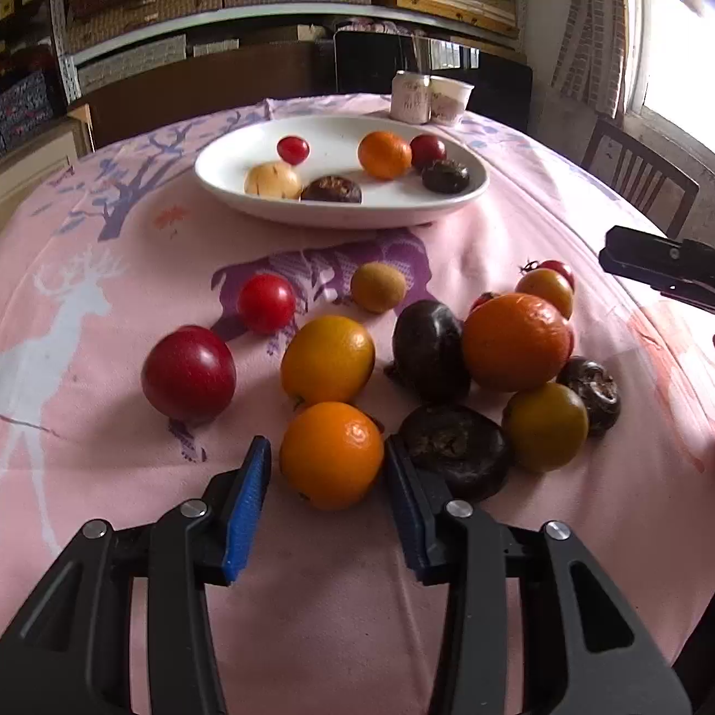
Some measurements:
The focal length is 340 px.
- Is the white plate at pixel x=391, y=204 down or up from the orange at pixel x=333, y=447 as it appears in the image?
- Up.
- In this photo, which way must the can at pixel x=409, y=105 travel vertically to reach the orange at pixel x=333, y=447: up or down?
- Down.
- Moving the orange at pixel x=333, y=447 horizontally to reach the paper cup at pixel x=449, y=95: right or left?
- Right.
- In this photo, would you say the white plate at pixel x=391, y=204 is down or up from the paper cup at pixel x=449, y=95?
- Down.
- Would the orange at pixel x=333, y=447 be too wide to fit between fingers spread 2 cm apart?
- Yes.
